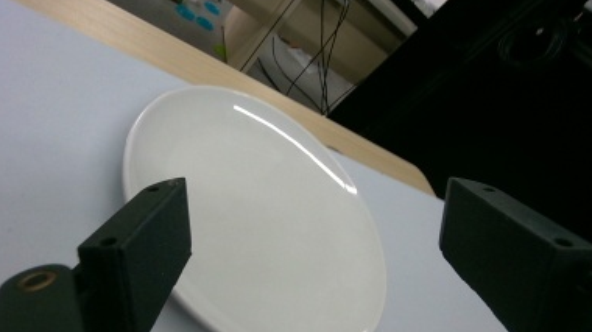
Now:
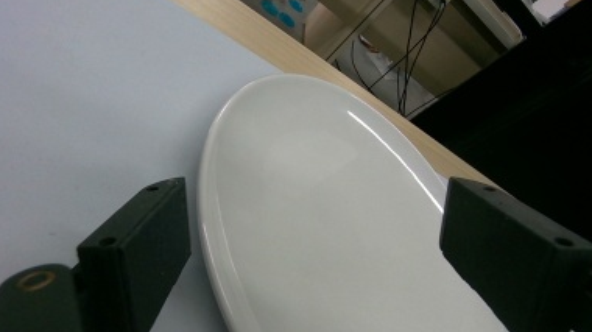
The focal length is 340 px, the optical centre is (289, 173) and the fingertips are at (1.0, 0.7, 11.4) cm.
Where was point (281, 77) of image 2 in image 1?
[188, 90]
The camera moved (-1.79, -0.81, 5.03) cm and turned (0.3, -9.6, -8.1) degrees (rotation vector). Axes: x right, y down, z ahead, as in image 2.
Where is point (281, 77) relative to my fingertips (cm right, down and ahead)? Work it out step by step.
In image 1: (188, 90)
Lens distortion: small
Without the rotation = (188, 90) rotated by (-0.3, 9.6, 8.1) degrees = (259, 85)
Shift in x = 259 − 281 = -22 px
Pixels from centre = 259 − 289 = -30 px
Depth = (focal length × move right − pixels from centre × move ahead) / shift = (340 × (-1.79) − (-30) × 5.03) / (-22) = (-608.6 − (-150.9)) / (-22) = -457.7 / (-22) = 20.8 cm
Right of the camera = (x − centre x) × depth / focal length = (281 − 289) × 20.8 / 340 = -0.5 cm
Down from the camera = (y − centre y) × depth / focal length = (77 − 173) × 20.8 / 340 = -5.9 cm
From the fingertips = (right, down, depth) − fingertips = (-0.5, -5.9, 20.8) − (1.0, 0.7, 11.4) = (-1.5, -6.6, 9.4) cm
Between the fingers? no
